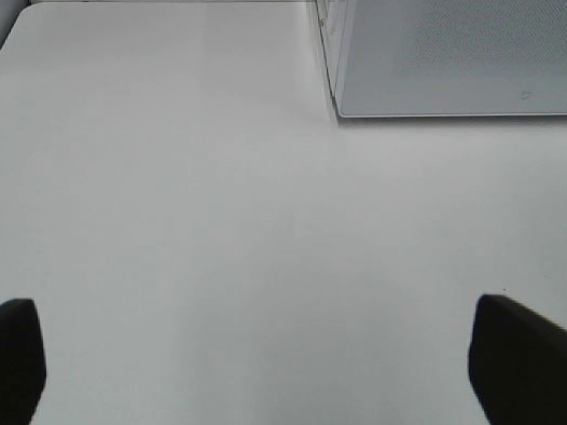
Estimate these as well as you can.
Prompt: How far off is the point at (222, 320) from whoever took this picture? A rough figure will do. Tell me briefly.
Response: Roughly 15 inches.

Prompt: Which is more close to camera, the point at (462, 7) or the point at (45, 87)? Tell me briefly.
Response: The point at (462, 7), it seems.

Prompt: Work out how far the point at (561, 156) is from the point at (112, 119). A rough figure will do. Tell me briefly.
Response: It's about 17 inches.

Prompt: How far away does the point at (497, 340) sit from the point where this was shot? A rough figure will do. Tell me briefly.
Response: It's roughly 4 inches from the lens.

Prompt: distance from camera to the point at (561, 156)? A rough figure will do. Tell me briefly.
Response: Around 20 inches.

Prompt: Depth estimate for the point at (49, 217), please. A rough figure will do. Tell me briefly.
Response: Roughly 18 inches.

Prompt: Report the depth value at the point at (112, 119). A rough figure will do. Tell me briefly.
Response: It's roughly 21 inches from the lens.

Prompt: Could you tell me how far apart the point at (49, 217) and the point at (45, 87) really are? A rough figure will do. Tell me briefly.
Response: It comes to 7 inches.

